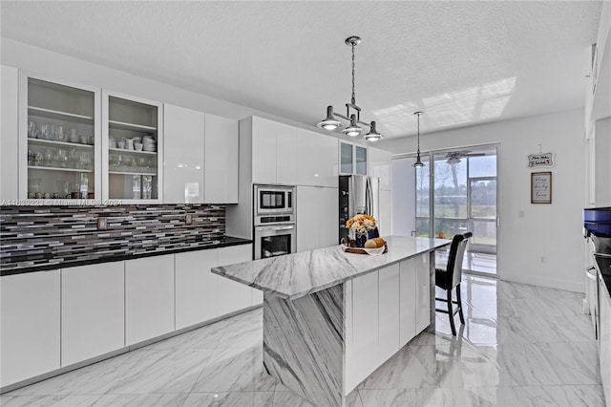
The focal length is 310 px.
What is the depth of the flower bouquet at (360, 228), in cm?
252.1
